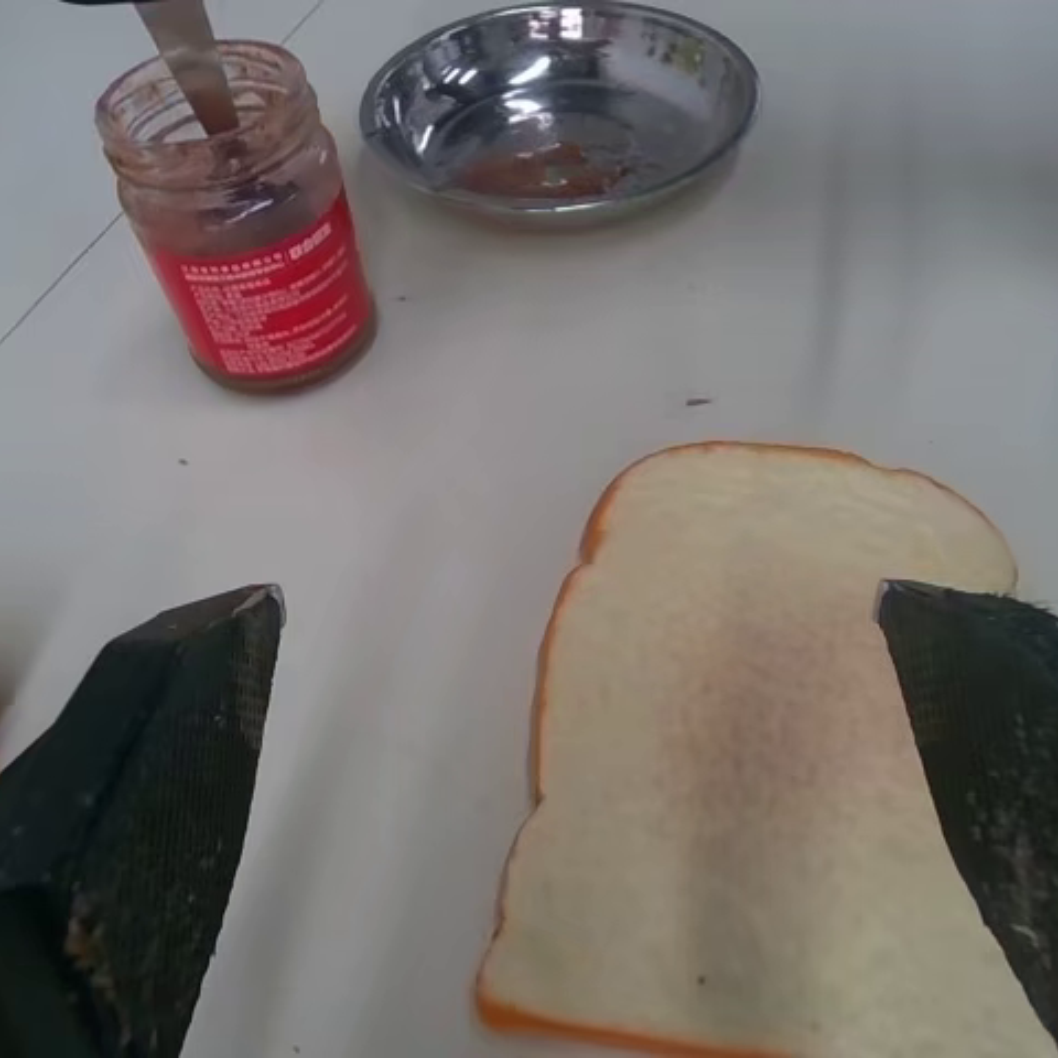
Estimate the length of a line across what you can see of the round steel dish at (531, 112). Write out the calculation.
Actual size ≈ 13.7 cm
Edge pixels: (360, 112), (754, 112)
Size in pixels = 754 - 360 = 394 px
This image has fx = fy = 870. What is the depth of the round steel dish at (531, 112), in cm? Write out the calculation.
Depth = focal length · actual size / size in pixels = 870 · 13.7 / 394 = 30.3 cm
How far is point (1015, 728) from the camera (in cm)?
7.5
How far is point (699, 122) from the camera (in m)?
0.312
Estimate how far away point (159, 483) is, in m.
0.238
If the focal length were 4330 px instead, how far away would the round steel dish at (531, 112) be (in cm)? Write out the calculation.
Depth = focal length · actual size / size in pixels = 4330 · 13.7 / 394 = 150.6 cm
